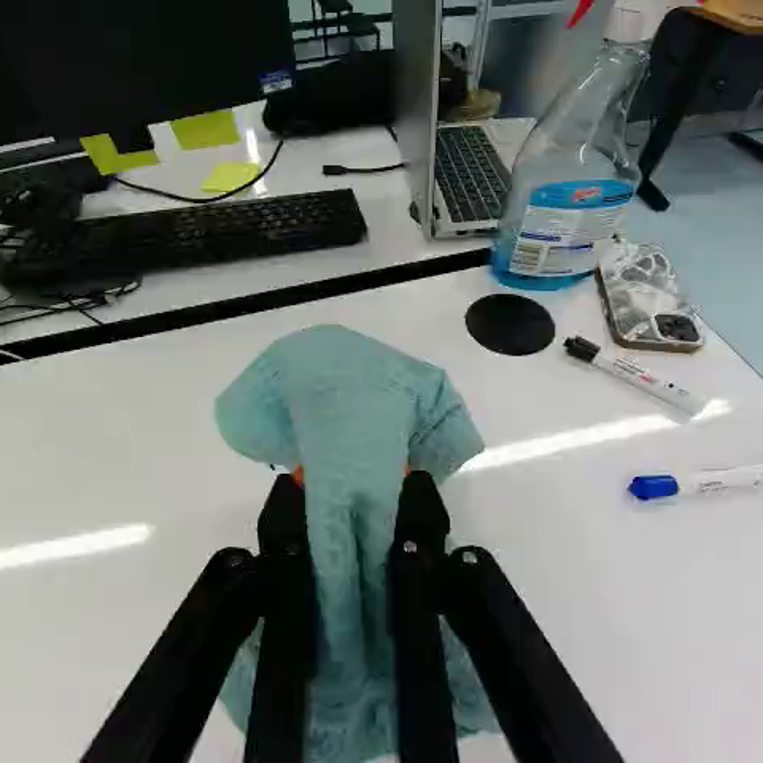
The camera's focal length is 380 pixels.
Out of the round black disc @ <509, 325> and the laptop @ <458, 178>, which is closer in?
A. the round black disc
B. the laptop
A. the round black disc
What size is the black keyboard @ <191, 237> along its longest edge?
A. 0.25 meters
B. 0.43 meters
B. 0.43 meters
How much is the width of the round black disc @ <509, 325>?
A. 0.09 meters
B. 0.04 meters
A. 0.09 meters
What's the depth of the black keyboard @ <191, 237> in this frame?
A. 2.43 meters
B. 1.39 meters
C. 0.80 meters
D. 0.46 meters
D. 0.46 meters
